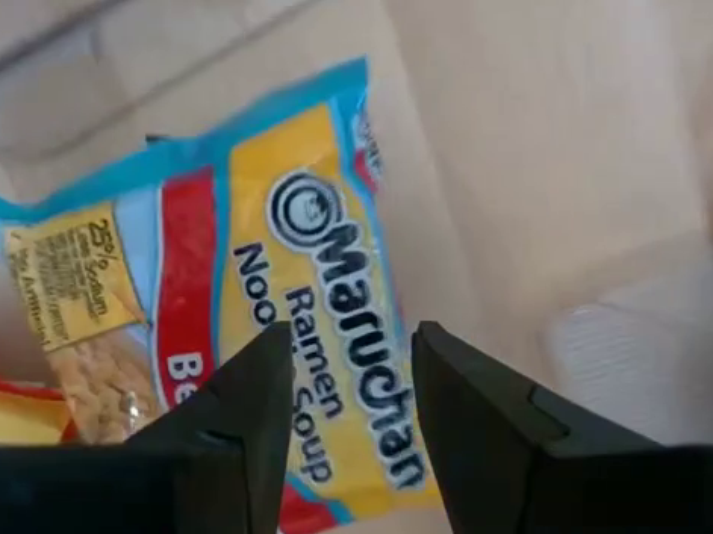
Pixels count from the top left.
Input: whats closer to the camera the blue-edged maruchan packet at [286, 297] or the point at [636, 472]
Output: Comparing how far the blue-edged maruchan packet at [286, 297] and the point at [636, 472] are from the camera, the nearer is the point at [636, 472].
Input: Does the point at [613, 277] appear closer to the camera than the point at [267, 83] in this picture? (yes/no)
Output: No
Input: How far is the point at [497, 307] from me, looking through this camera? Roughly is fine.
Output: Seen from the camera, the point at [497, 307] lies at a depth of 188 millimeters.
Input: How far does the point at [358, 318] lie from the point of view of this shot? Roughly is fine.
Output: Relative to the camera, the point at [358, 318] sits at a depth of 137 millimeters.
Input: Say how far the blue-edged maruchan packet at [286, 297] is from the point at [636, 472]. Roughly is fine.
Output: The vector from the blue-edged maruchan packet at [286, 297] to the point at [636, 472] has a length of 97 millimeters.
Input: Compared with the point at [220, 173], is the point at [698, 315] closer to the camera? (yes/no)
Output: No
